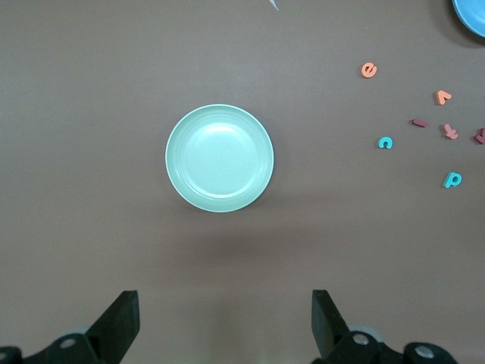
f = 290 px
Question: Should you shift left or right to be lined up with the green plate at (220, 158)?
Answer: Left

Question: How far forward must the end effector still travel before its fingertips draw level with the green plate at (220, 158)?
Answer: 39.6 cm

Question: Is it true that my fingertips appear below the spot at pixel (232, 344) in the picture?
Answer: No

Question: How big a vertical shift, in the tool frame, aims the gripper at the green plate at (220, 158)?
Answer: Up 7.7 cm

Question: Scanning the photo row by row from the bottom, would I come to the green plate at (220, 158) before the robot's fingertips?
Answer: No

